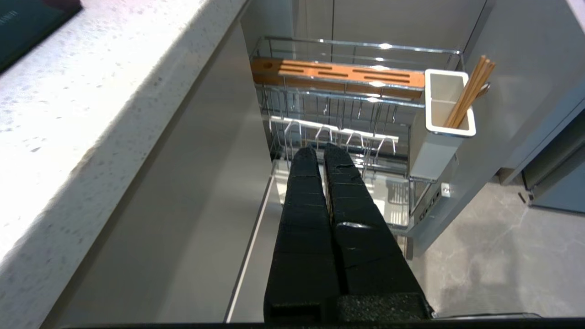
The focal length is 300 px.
**How far back from the lens is the spot at pixel x=559, y=66?**
approx. 33.8 centimetres

**Give me the range from the camera to the spot at pixel x=166, y=40.**
approx. 21.3 centimetres

**For this image, determine the depth of the spot at pixel x=197, y=240.**
approx. 33.0 centimetres

**How far away does the spot at pixel x=128, y=236 sit from the point where this was shot?**
approx. 21.9 centimetres

**dist the spot at pixel x=169, y=105 to the spot at pixel x=128, y=236?**
approx. 10.2 centimetres

